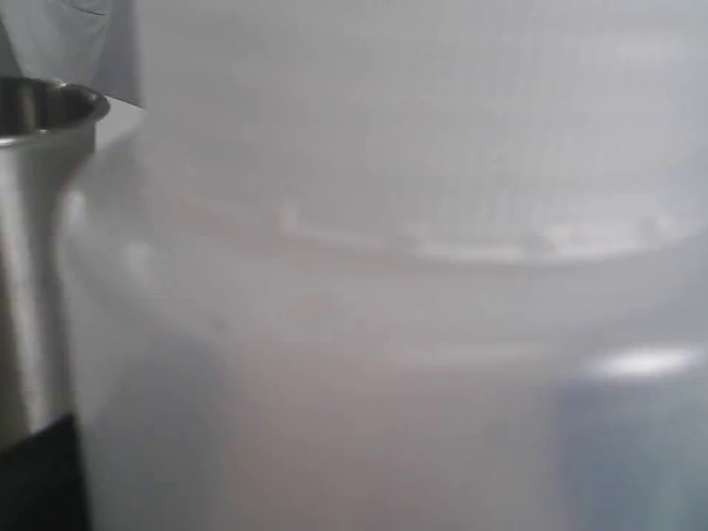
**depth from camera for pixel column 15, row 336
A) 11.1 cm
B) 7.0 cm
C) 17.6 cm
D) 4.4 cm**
C

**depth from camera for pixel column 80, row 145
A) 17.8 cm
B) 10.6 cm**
A

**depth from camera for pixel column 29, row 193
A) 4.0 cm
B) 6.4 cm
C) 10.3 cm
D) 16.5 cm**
D

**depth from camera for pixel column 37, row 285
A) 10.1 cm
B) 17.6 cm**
B

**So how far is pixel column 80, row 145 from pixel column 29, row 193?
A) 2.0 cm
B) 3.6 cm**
A

